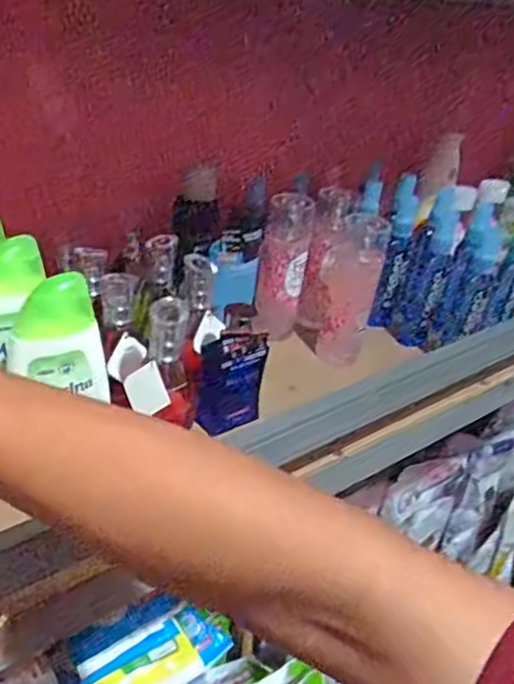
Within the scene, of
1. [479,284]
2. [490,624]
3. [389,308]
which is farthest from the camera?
[389,308]

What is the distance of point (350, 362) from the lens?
680mm

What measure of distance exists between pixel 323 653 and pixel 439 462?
29.14 inches

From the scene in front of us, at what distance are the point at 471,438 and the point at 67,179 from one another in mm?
729

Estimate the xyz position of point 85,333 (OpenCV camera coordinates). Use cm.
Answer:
(-10.6, -0.5, 40.3)

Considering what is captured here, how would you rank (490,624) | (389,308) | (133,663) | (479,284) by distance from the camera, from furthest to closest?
(389,308) → (479,284) → (133,663) → (490,624)

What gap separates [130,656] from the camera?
0.597 m

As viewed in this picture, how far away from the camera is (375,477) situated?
929mm

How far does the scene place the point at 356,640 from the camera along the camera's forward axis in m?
0.244

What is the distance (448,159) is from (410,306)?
0.855ft

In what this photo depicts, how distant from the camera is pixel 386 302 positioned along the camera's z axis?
75.9cm

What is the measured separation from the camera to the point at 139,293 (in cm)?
59.7

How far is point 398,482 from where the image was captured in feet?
3.073

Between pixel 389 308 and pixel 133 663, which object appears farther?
pixel 389 308

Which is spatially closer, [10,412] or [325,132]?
[10,412]

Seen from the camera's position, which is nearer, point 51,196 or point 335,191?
point 51,196

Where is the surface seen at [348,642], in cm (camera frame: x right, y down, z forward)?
(3.5, 11.6, 24.6)

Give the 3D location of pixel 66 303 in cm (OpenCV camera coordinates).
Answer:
(-11.4, -2.3, 39.0)

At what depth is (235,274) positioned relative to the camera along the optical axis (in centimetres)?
62.1

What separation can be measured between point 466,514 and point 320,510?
830 millimetres

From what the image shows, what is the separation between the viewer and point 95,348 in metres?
0.412

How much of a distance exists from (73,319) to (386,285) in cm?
44.9

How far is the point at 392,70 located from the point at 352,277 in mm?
233
